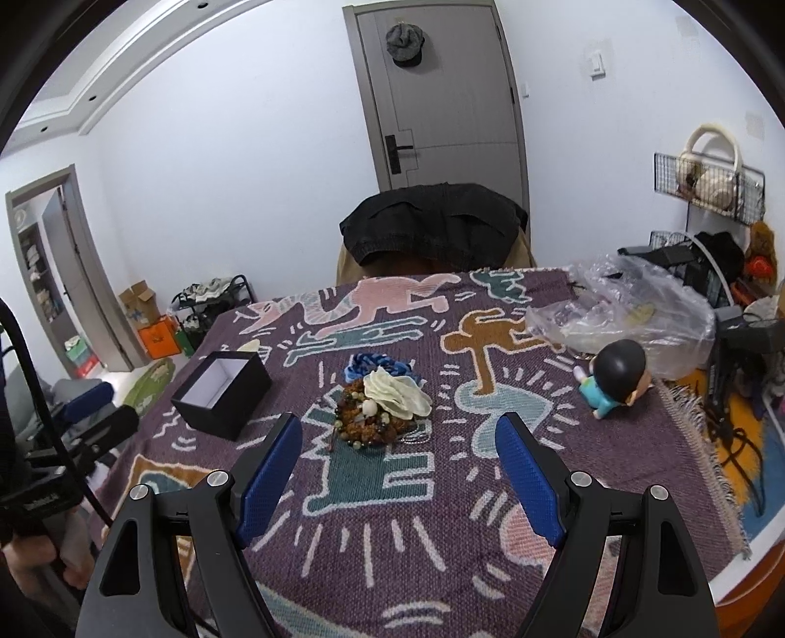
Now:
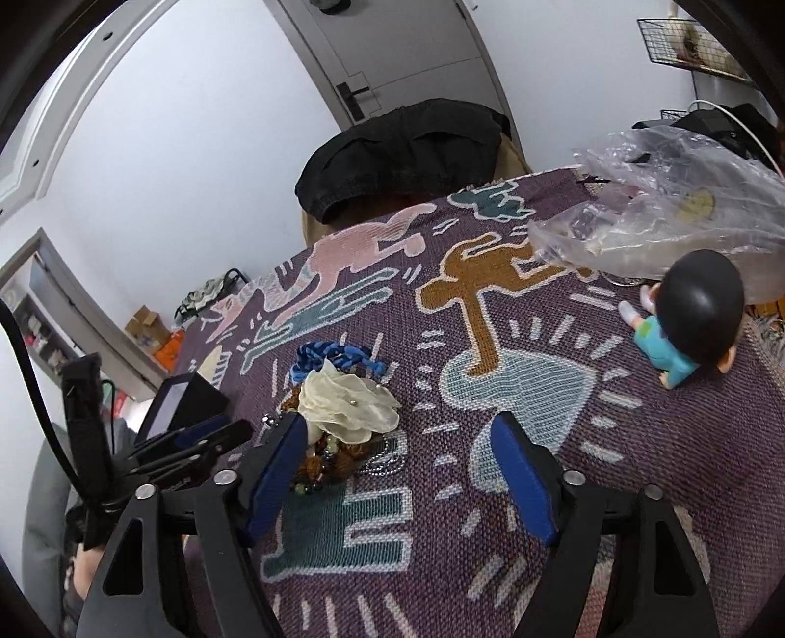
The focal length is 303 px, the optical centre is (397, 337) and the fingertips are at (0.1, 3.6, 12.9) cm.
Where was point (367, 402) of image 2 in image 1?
[411, 397]
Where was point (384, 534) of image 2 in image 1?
[414, 479]
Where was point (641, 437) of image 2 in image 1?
[576, 439]
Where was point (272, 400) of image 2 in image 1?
[319, 389]
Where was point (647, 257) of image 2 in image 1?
[596, 341]
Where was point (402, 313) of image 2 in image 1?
[430, 350]
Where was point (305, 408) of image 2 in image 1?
[370, 392]
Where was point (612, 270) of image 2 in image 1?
[574, 346]
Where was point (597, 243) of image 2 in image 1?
[568, 329]
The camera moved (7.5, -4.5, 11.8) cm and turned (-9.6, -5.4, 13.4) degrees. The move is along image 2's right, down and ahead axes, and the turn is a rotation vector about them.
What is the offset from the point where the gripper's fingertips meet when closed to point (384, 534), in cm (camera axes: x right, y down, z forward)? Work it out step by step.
Match in image 1: (414, 479)
Lens distortion: too large to triangulate
Depth: about 16.1 cm
Right of the camera: about -0.8 cm
Down from the camera: about 12.4 cm
Offset = (right, down, depth) - fingertips = (-0.8, 12.4, 16.1) - (0.1, 3.6, 12.9) = (-0.9, 8.8, 3.2) cm
Is that point where the fingertips would close? no
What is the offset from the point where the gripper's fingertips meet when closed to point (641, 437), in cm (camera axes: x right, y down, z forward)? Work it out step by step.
Match in image 1: (576, 439)
Lens distortion: too large to triangulate
Depth: about 12.9 cm
Right of the camera: about 14.5 cm
Down from the camera: about 5.9 cm
Offset = (right, down, depth) - fingertips = (14.5, 5.9, 12.9) - (0.1, 3.6, 12.9) = (14.4, 2.3, 0.0) cm
Is that point where the fingertips would close? no
